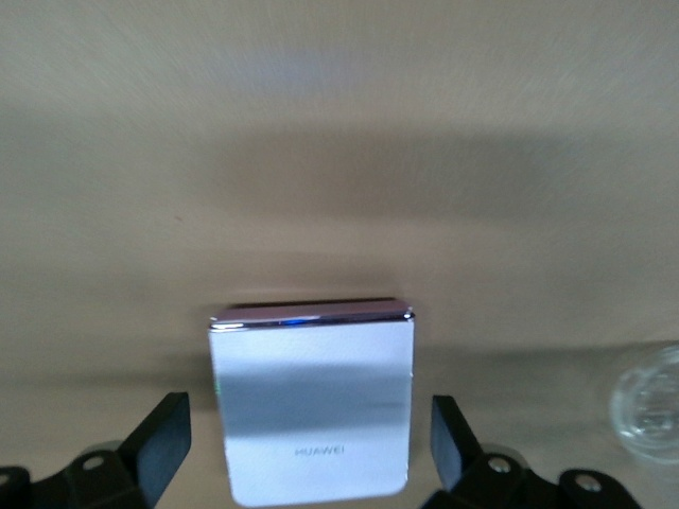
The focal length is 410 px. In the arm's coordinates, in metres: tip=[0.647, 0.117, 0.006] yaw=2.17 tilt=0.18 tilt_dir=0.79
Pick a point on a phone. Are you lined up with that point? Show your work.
Phone: pixel (311, 409)
Going straight down, the gripper lands at: (315, 405)
Error right in the image: about -0.001 m
Error up in the image: about 0.001 m
Image right, in the arm's axes = (cos(yaw), sin(yaw)) = (cos(2.17), sin(2.17)) = (-0.564, 0.826)
Image up, in the arm's axes = (-sin(yaw), cos(yaw)) = (-0.826, -0.564)
Move = error right * image right + error up * image up = -0.001 * (-0.564, 0.826) + 0.001 * (-0.826, -0.564) = (0.000, -0.001) m
Goal = tip + move = (0.647, 0.117) + (0.000, -0.001) = (0.647, 0.116) m
Length of the move = sqrt(0.000^2 + (-0.001)^2) = 0.001 m
Lined up (within 0.02 m)? 0.001 < 0.02, so yes
